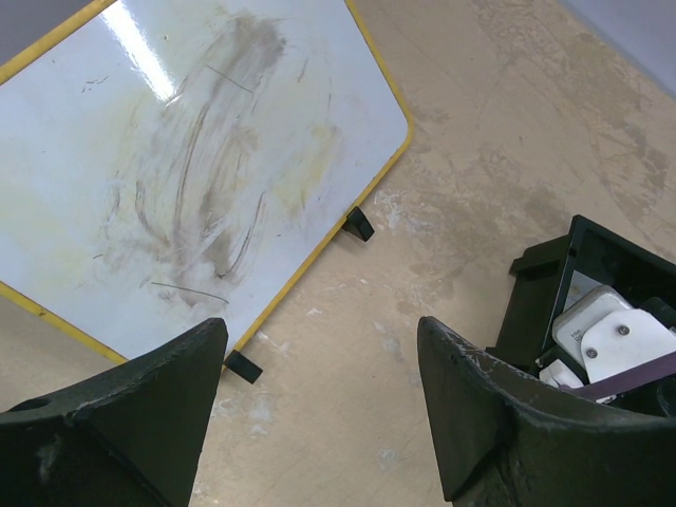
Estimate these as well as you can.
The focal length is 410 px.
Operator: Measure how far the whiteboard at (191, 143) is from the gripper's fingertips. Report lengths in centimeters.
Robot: 17.1
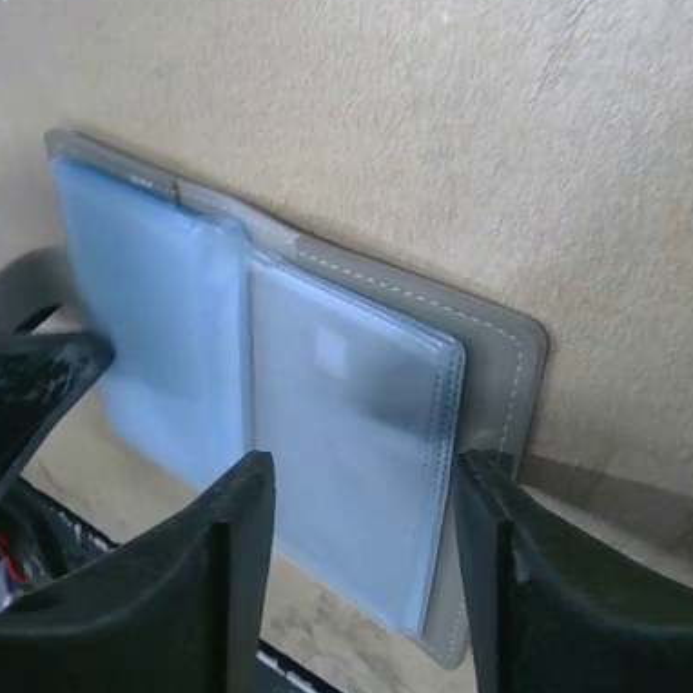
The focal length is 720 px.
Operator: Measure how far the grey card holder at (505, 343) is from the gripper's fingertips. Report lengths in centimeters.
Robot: 3.9
